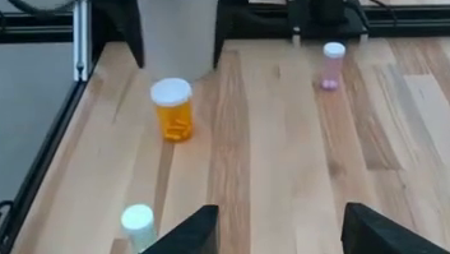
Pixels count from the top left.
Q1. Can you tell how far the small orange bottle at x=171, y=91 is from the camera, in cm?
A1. I'd estimate 46.3 cm.

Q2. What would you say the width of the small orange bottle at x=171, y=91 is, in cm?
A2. Close to 3.8 cm.

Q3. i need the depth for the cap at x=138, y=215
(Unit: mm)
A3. 348 mm or so.

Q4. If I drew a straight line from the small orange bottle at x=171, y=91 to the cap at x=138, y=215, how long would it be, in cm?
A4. They're about 16.7 cm apart.

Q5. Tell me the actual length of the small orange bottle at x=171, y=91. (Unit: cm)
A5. Roughly 7.3 cm at its longest.

